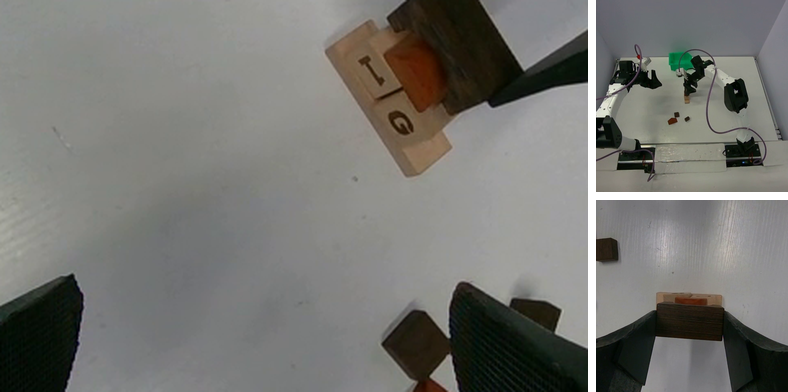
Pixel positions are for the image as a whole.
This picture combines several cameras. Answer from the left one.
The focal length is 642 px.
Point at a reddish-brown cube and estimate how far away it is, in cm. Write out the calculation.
Pixel: (419, 71)
Edge pixels: (400, 39), (438, 102)
Size in the image = sqrt((438 - 400)^2 + (102 - 39)^2) = 74 px
Real size ≈ 3.7 cm
Distance from the camera = focal length * real size / size in the image = 642 * 3.7 / 74 = 32.1 cm
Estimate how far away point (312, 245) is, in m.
0.36
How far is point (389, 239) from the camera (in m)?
0.38
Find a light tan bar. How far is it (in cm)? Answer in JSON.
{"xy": [386, 102], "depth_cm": 35.0}
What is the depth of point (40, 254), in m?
0.31
